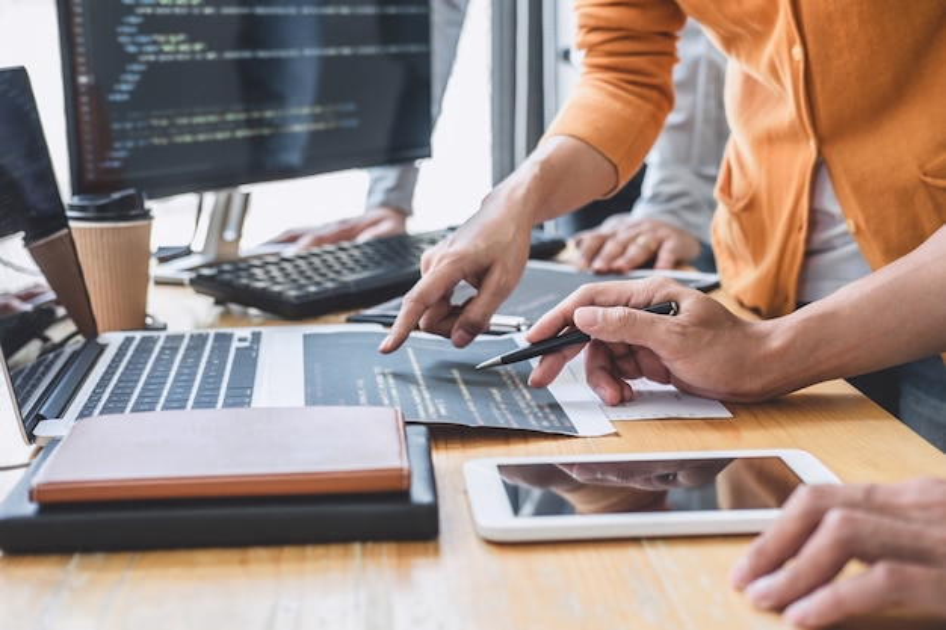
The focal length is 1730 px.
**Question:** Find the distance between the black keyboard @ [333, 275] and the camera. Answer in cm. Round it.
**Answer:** 145 cm

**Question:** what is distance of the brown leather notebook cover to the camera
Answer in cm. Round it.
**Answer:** 95 cm

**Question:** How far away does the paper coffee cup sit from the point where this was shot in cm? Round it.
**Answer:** 133 cm

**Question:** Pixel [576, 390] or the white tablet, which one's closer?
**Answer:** the white tablet

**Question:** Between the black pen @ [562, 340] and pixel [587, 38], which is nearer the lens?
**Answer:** the black pen @ [562, 340]

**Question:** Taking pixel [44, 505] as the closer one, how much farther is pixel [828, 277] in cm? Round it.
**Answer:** 46 cm

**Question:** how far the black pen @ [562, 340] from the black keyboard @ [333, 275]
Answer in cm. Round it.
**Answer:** 35 cm

